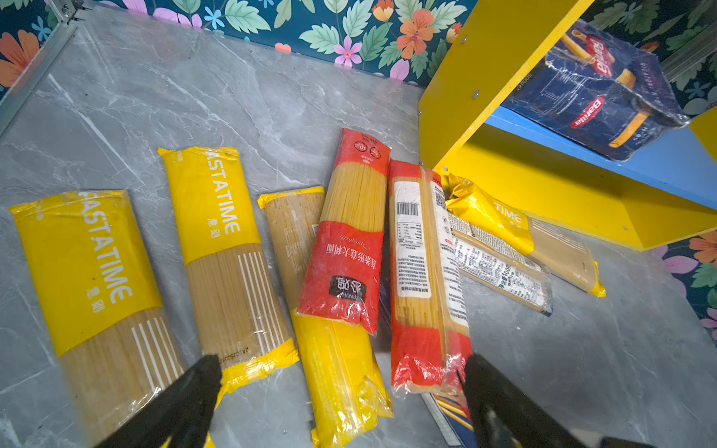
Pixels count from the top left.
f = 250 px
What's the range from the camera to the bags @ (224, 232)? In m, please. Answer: From the viewpoint of this photo, the bags @ (224, 232) is 0.275 m away.
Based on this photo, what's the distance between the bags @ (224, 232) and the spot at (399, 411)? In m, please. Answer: The distance of the bags @ (224, 232) from the spot at (399, 411) is about 0.265 m.
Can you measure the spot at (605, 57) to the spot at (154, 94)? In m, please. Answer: Taking depth into account, the spot at (605, 57) and the spot at (154, 94) are 0.596 m apart.
